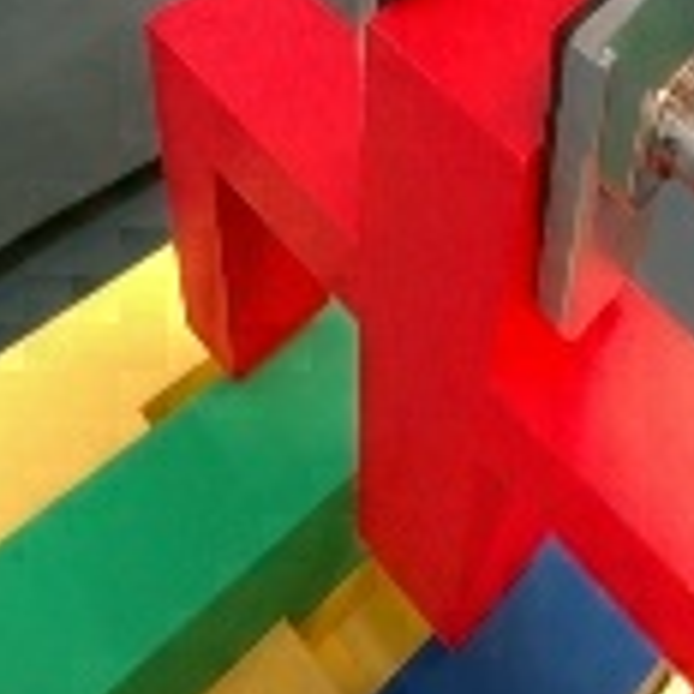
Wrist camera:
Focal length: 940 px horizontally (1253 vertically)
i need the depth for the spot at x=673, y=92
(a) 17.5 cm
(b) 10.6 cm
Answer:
b
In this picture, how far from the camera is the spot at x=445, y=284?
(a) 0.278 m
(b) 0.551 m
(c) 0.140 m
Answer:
c
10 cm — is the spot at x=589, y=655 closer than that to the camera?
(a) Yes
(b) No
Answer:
b
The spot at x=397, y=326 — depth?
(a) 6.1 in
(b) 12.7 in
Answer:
a
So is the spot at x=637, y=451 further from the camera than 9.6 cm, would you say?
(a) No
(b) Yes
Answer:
b
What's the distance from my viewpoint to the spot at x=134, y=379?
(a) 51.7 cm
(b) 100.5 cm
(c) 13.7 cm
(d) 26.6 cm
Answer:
d
